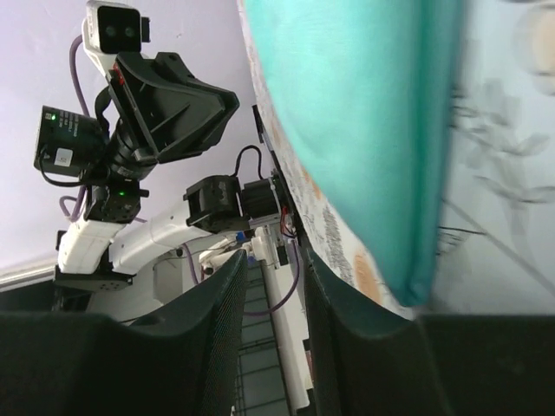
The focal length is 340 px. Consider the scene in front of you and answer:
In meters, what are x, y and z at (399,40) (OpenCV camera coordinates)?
(0.025, -0.035, 0.069)

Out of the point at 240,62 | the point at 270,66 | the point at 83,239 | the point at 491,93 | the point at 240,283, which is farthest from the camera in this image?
the point at 240,62

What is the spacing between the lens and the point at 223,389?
0.085 meters

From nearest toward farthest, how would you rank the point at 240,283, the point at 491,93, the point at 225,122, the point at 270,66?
the point at 491,93 < the point at 240,283 < the point at 270,66 < the point at 225,122

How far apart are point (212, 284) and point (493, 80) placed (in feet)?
0.277

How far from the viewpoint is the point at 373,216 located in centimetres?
10.6

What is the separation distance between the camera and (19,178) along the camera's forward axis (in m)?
0.774

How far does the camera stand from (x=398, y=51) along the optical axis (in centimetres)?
7.0

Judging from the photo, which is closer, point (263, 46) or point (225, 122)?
point (263, 46)

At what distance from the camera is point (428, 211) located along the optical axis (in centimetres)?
9.2

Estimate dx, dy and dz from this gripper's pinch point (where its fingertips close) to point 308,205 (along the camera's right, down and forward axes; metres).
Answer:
(0.031, -0.025, 0.186)

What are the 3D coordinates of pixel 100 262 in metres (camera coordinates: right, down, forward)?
(-0.301, 0.085, 0.573)

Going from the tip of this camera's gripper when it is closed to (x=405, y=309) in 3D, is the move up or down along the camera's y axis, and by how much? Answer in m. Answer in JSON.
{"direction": "down", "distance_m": 0.020}

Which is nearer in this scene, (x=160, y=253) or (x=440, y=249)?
(x=440, y=249)

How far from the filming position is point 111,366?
37mm

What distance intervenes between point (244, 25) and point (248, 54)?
95mm

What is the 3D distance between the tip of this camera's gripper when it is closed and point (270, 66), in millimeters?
137

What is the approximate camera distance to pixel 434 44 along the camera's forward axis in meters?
0.068

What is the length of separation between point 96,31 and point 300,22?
276 mm

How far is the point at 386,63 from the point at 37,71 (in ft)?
2.660

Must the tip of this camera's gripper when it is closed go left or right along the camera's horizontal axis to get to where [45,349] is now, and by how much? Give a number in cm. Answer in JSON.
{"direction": "left", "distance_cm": 2.1}

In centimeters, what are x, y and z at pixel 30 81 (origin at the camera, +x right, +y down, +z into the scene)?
(-49.3, -26.0, 67.2)

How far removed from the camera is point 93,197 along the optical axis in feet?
1.352

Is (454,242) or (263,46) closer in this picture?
(454,242)

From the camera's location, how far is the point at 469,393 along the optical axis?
0.029 m

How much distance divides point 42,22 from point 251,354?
2.533m

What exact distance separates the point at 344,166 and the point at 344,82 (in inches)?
1.19
